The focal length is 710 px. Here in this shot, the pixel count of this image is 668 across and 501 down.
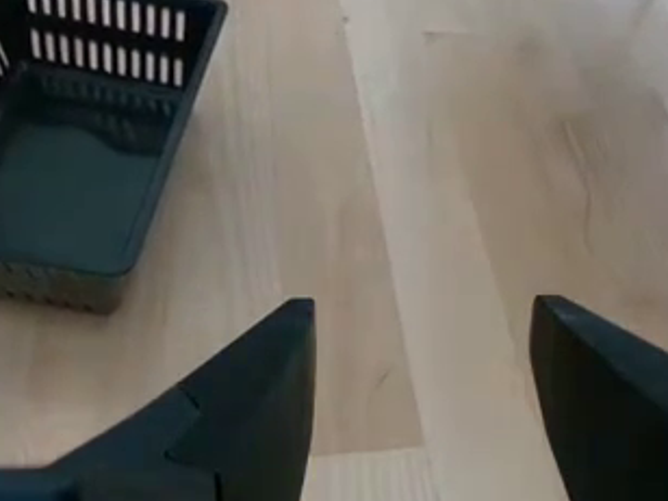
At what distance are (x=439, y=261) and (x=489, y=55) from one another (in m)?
0.159

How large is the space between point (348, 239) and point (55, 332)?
0.123 m

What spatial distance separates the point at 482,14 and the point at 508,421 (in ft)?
0.875

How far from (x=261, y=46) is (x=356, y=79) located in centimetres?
5.5

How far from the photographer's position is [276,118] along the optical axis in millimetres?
348

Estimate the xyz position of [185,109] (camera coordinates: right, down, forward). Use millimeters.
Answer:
(-60, -57, 284)

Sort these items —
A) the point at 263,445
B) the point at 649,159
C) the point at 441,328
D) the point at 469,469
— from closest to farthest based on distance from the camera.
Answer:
1. the point at 263,445
2. the point at 469,469
3. the point at 441,328
4. the point at 649,159

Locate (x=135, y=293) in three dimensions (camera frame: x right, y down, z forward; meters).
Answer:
(-0.077, 0.016, 0.279)

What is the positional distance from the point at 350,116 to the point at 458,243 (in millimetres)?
90

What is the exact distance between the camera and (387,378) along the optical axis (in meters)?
0.274

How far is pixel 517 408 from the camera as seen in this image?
0.275 meters

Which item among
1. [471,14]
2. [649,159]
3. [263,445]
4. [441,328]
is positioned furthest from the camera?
[471,14]

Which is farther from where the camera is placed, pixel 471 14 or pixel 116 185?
pixel 471 14

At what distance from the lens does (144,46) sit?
0.334 meters

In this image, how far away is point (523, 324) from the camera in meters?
0.299

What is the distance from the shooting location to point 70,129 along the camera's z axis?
0.322m

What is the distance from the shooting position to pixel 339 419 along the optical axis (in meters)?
0.262

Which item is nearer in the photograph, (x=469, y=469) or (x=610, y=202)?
(x=469, y=469)

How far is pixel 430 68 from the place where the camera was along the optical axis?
39.1cm

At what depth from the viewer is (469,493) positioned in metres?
0.253

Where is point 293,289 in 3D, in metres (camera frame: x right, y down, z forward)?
(-0.016, 0.016, 0.292)

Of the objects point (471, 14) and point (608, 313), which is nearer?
point (608, 313)

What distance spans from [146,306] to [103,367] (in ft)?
0.095
